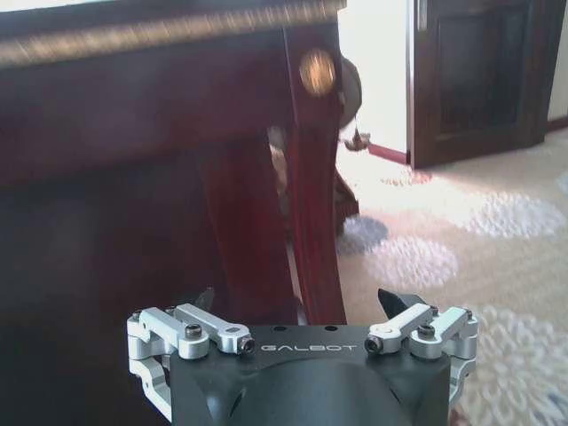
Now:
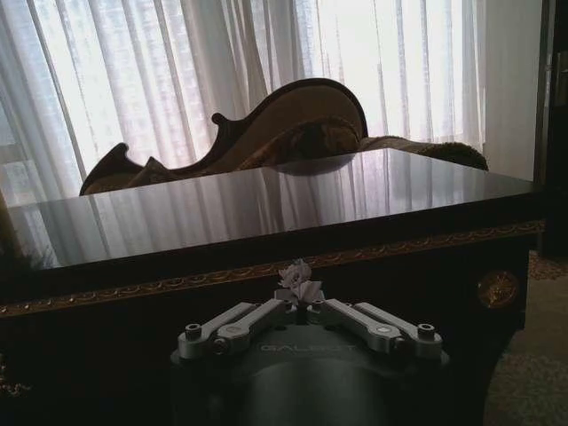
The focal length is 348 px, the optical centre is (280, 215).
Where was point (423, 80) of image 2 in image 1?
hidden
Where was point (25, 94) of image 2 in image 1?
out of view
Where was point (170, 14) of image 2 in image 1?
out of view
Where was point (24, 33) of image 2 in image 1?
out of view
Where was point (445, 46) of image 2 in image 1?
out of view
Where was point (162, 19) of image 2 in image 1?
out of view
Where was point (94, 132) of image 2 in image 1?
out of view
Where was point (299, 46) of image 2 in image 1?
out of view
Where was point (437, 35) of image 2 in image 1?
out of view
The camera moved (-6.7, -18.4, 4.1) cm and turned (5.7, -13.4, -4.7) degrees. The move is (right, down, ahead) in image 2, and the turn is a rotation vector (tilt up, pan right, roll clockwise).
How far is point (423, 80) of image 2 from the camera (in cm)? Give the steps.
Match in image 1: hidden, so can't triangulate
Depth by eye ≈ 247.2 cm
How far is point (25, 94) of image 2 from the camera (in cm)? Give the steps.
Match in image 1: out of view, so can't triangulate
Depth by eye ≈ 232.0 cm
